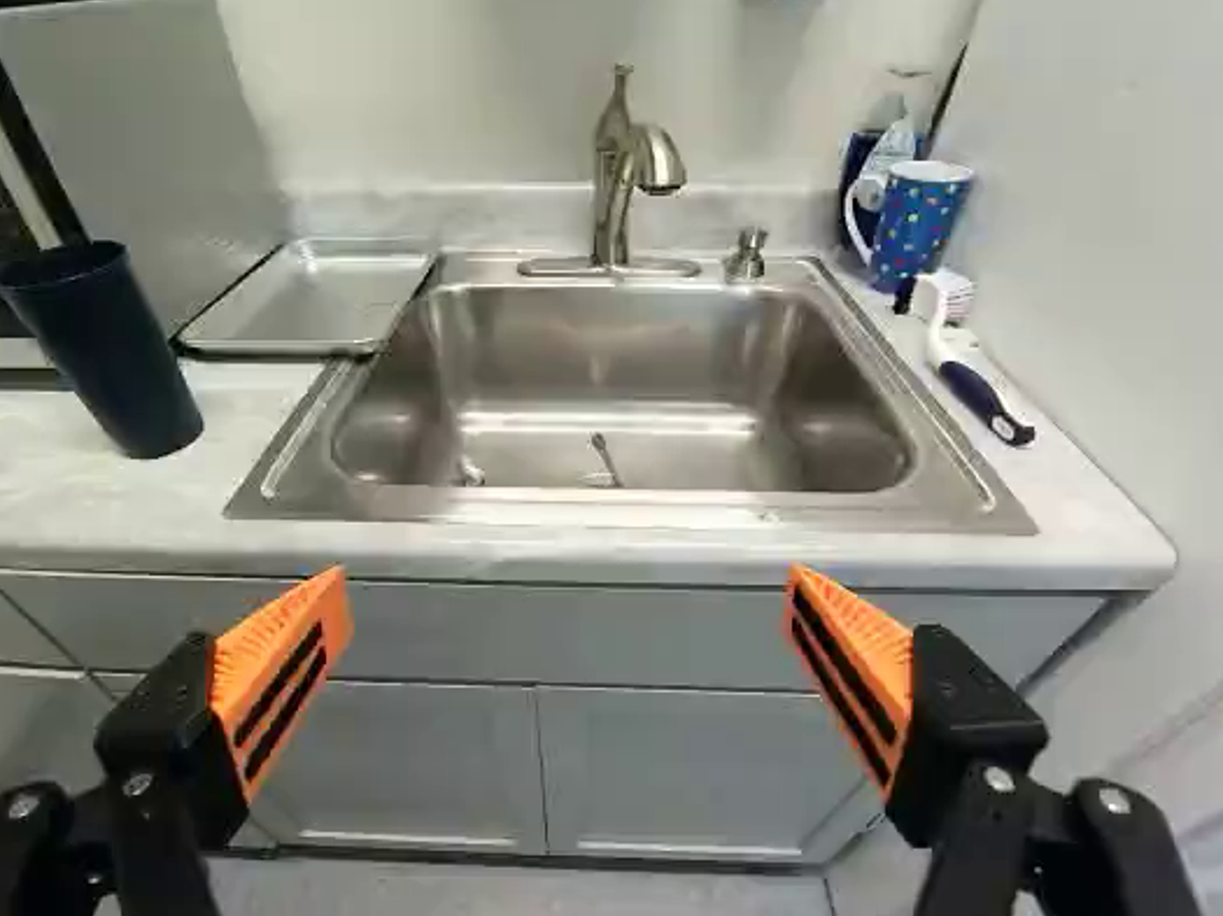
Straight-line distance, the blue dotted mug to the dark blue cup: 81.6 cm.
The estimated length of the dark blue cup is 17.9 cm.
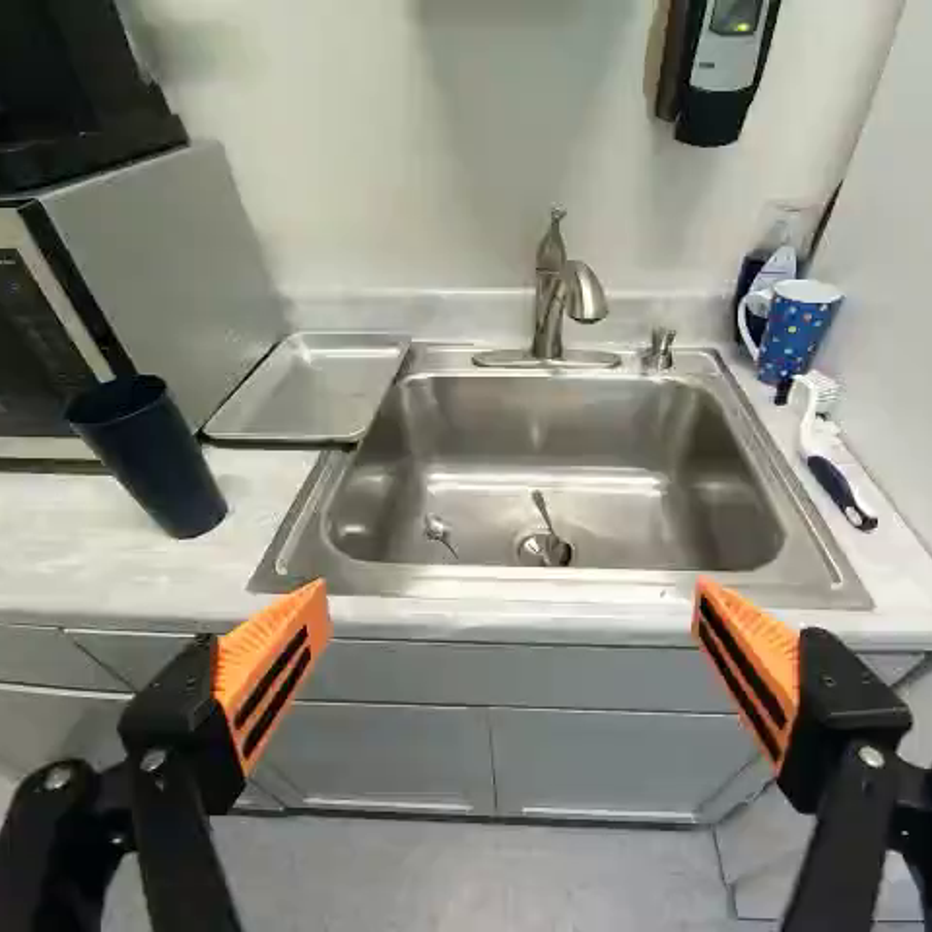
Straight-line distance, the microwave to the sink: 79.9 cm.
